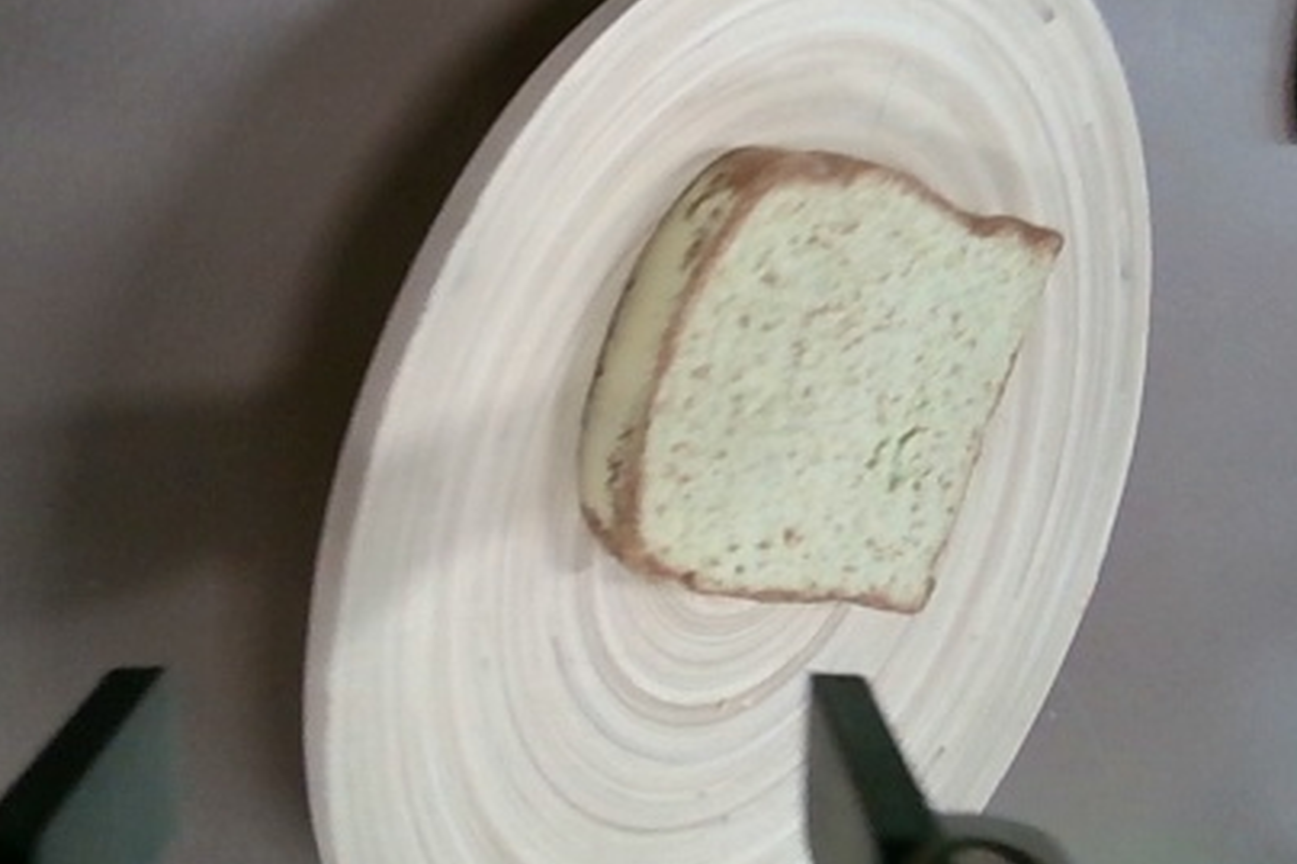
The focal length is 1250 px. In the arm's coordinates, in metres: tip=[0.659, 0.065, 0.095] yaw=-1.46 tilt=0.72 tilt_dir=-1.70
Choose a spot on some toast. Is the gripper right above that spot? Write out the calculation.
Toast: at (817, 390)
Going straight down, the gripper lands at: (184, 533)
Error right in the picture ≈ 0.145 m
Error up in the picture ≈ 0.004 m
Picture right, in the arm's axes = (cos(yaw), sin(yaw)) = (cos(-1.46), sin(-1.46)) = (0.111, -0.994)
Picture up, in the arm's axes = (-sin(yaw), cos(yaw)) = (0.994, 0.111)
Move = error right * picture right + error up * picture up = 0.145 * (0.111, -0.994) + 0.004 * (0.994, 0.111) = (0.020, -0.144) m
Target = tip + move = (0.659, 0.065) + (0.020, -0.144) = (0.679, -0.079) m
Length of the move = sqrt(0.020^2 + (-0.144)^2) = 0.145 m
Lined up (within 0.02 m)? 0.145 >= 0.02, so no
